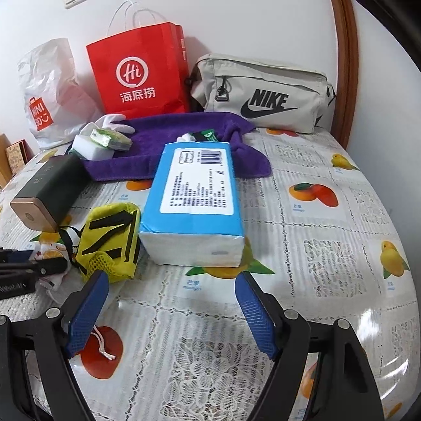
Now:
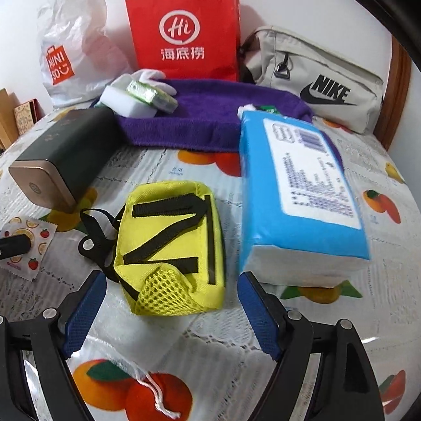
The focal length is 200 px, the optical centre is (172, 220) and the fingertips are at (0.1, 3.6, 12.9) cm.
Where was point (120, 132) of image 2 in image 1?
[85, 172]
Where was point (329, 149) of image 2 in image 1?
[227, 159]
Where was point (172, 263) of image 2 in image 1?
[106, 253]
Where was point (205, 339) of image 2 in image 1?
[129, 301]
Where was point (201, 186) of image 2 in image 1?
[131, 205]
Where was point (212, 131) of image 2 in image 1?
[148, 164]
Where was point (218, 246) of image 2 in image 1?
[134, 240]
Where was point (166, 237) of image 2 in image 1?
[105, 239]
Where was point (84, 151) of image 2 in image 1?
[61, 189]
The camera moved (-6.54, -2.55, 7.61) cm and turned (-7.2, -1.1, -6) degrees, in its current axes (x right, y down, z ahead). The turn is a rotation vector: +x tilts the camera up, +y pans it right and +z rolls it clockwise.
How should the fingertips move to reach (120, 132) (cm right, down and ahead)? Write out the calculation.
Match in image 1: (85, 172)
Lens distortion: too large to triangulate
Depth ≈ 22.6 cm
Right of the camera ≈ -6.5 cm
Down from the camera ≈ -10.9 cm
Offset = (right, down, depth) - fingertips = (-6.5, -10.9, 22.6) - (0.1, 3.6, 12.9) = (-6.6, -14.5, 9.7) cm
Is that point where the fingertips would close? no
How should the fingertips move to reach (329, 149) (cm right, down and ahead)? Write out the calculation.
Match in image 1: (227, 159)
Lens distortion: too large to triangulate
Depth ≈ 13.1 cm
Right of the camera ≈ 14.2 cm
Down from the camera ≈ -6.4 cm
Offset = (right, down, depth) - fingertips = (14.2, -6.4, 13.1) - (0.1, 3.6, 12.9) = (14.1, -10.0, 0.2) cm
Is that point where the fingertips would close? no
